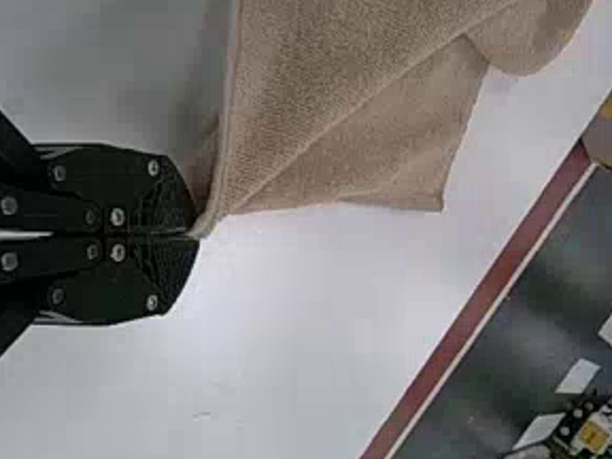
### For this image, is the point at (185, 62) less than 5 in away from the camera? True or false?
False

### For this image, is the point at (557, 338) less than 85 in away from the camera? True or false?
False

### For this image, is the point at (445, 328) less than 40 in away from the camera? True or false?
True

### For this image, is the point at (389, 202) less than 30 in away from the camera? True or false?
True

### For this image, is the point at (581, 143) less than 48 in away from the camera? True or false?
False

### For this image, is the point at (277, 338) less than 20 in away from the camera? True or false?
True

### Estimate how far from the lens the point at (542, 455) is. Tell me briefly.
Approximately 281.2 in.

